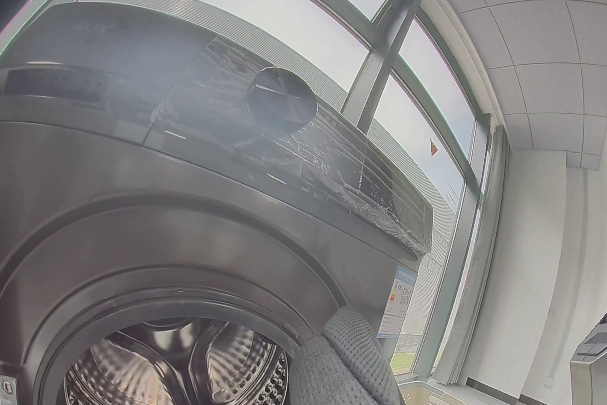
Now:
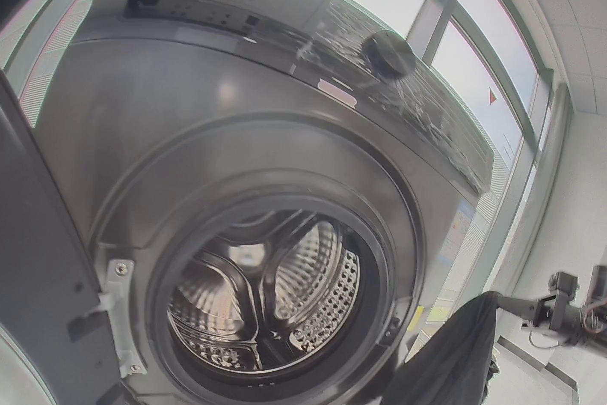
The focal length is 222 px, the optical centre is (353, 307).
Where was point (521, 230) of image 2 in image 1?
[473, 273]
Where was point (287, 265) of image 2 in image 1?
[219, 347]
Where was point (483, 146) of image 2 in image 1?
[418, 201]
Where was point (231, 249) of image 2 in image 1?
[152, 332]
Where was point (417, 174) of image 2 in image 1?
[334, 248]
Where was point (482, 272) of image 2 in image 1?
[442, 315]
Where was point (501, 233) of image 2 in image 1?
[454, 278]
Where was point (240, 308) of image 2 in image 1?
[171, 395]
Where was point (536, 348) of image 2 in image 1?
[506, 383]
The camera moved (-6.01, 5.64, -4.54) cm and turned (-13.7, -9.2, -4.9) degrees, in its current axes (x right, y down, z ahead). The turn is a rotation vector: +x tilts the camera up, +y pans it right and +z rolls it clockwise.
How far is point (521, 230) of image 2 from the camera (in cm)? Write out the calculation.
Match in image 1: (473, 273)
Lens distortion: too large to triangulate
Depth ≈ 165.6 cm
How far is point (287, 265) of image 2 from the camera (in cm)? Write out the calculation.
Match in image 1: (219, 347)
Lens distortion: too large to triangulate
Depth ≈ 54.8 cm
